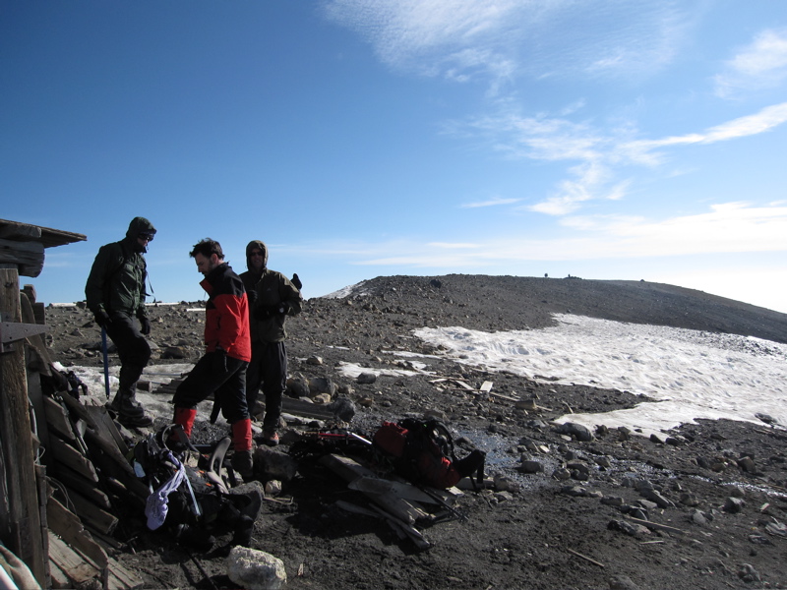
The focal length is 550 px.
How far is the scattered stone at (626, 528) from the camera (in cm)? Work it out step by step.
Edges: (608, 523), (649, 534)
True span: about 38.7 cm
Span in the image = sqrt((649 - 608)^2 + (534 - 523)^2) = 42 px
Depth = focal length * true span / span in the image = 550 * 38.7 / 42 = 506.8 cm
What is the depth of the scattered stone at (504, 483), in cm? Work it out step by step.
Edges: (493, 482), (519, 486)
True span: about 27.2 cm
Span in the image = sqrt((519 - 493)^2 + (486 - 482)^2) = 26 px
Depth = focal length * true span / span in the image = 550 * 27.2 / 26 = 575.4 cm
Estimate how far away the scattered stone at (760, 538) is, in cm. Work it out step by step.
Edges: (748, 539), (772, 542)
True span: about 23.1 cm
Span in the image = sqrt((772 - 748)^2 + (542 - 539)^2) = 24 px
Depth = focal length * true span / span in the image = 550 * 23.1 / 24 = 529.4 cm
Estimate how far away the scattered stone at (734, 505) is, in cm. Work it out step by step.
Edges: (723, 505), (744, 505)
True span: about 22.8 cm
Span in the image = 744 - 723 = 21 px
Depth = focal length * true span / span in the image = 550 * 22.8 / 21 = 597.1 cm
